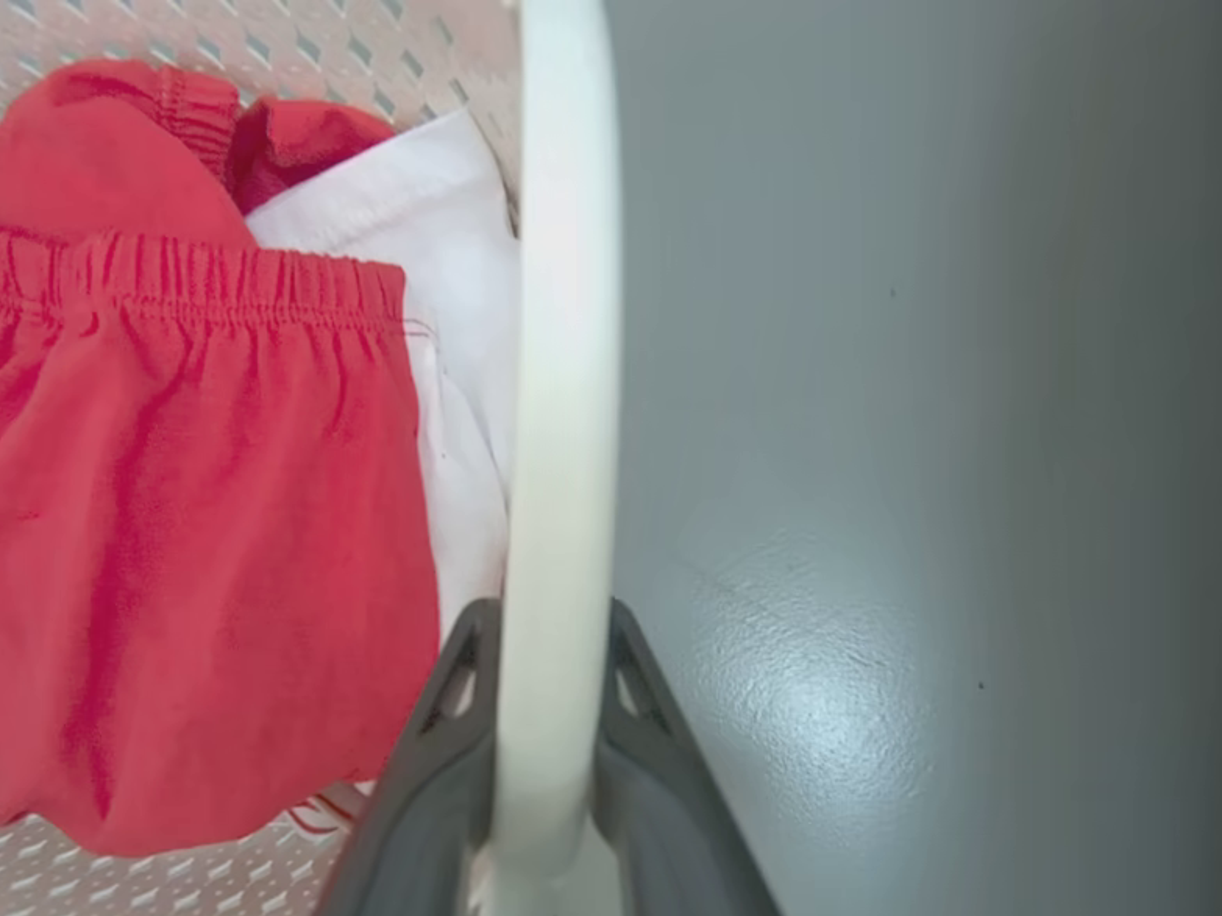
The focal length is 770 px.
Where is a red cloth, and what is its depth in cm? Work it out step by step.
Location: (95, 606)
Edges: (86, 846), (110, 63)
Size in pixels = √((110 − 86)² + (846 − 63)²) = 783 px
Physical size ≈ 17.5 cm
Depth = focal length × physical size / size in pixels = 770 × 17.5 / 783 = 17.2 cm
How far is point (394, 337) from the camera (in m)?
0.171
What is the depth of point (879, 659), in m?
0.209
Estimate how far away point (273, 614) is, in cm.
16.1
